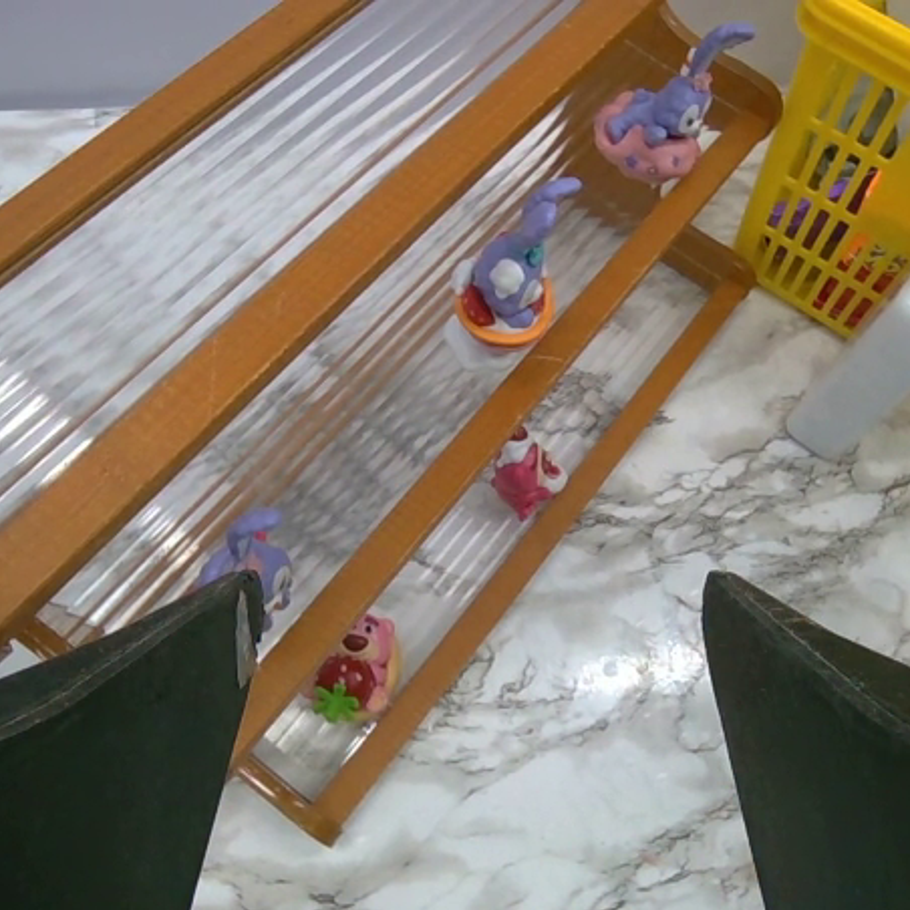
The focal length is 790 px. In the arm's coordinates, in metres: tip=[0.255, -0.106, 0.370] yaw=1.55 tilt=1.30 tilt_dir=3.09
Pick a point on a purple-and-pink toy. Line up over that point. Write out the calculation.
Purple-and-pink toy: at (649, 129)
Going straight down, the gripper lands at: (435, 766)
Offset right in the picture ≈ 0.099 m
Offset up in the picture ≈ 0.310 m
Picture right, in the arm's axes = (cos(yaw), sin(yaw)) = (cos(1.55), sin(1.55)) = (0.021, 1.000)
Picture up, in the arm's axes = (-sin(yaw), cos(yaw)) = (-1.000, 0.021)
Move = offset right * picture right + offset up * picture up = 0.099 * (0.021, 1.000) + 0.310 * (-1.000, 0.021) = (-0.308, 0.106) m
Target = tip + move = (0.255, -0.106) + (-0.308, 0.106) = (-0.053, 0.000) m
Length of the move = sqrt((-0.308)^2 + 0.106^2) = 0.326 m
Lined up to begin with (within 0.02 m)? 0.326 >= 0.02, so no
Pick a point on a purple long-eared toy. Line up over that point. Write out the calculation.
Purple long-eared toy: at (510, 272)
Going straight down, the gripper lands at: (435, 766)
Offset right in the picture ≈ 0.020 m
Offset up in the picture ≈ 0.182 m
Picture right, in the arm's axes = (cos(yaw), sin(yaw)) = (cos(1.55), sin(1.55)) = (0.021, 1.000)
Picture up, in the arm's axes = (-sin(yaw), cos(yaw)) = (-1.000, 0.021)
Move = offset right * picture right + offset up * picture up = 0.020 * (0.021, 1.000) + 0.182 * (-1.000, 0.021) = (-0.182, 0.024) m
Target = tip + move = (0.255, -0.106) + (-0.182, 0.024) = (0.073, -0.082) m
Length of the move = sqrt((-0.182)^2 + 0.024^2) = 0.184 m
Lined up to begin with (within 0.02 m)? 0.184 >= 0.02, so no
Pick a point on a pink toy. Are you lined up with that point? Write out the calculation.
Pink toy: at (528, 478)
Going straight down, the gripper lands at: (435, 766)
Offset right in the picture ≈ 0.049 m
Offset up in the picture ≈ 0.162 m
Picture right, in the arm's axes = (cos(yaw), sin(yaw)) = (cos(1.55), sin(1.55)) = (0.021, 1.000)
Picture up, in the arm's axes = (-sin(yaw), cos(yaw)) = (-1.000, 0.021)
Move = offset right * picture right + offset up * picture up = 0.049 * (0.021, 1.000) + 0.162 * (-1.000, 0.021) = (-0.161, 0.052) m
Target = tip + move = (0.255, -0.106) + (-0.161, 0.052) = (0.094, -0.054) m
Length of the move = sqrt((-0.161)^2 + 0.052^2) = 0.169 m
Lined up (within 0.02 m)? 0.169 >= 0.02, so no
